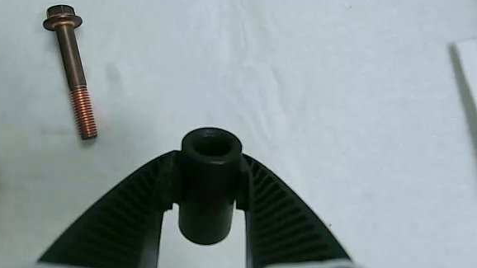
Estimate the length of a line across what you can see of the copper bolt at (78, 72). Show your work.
Real span ≈ 6.1 cm
Endpoints: (56, 5), (93, 116)
Span in pixels = sqrt((93 - 56)^2 + (116 - 5)^2) = 117 px
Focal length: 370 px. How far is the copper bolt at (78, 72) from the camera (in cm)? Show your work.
Distance = focal length * real span / span in pixels = 370 * 6.1 / 117 = 19.3 cm
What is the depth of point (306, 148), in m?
0.195
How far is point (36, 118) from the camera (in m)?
0.203
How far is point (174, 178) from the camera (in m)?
0.122
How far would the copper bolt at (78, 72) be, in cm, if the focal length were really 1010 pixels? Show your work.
Distance = focal length * real span / span in pixels = 1010 * 6.1 / 117 = 52.7 cm
